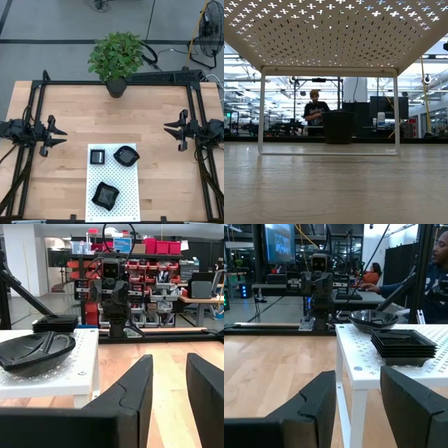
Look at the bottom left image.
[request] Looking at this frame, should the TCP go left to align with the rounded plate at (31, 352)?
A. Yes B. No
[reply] A
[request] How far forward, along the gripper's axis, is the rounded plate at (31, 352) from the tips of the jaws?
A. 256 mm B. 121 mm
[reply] B
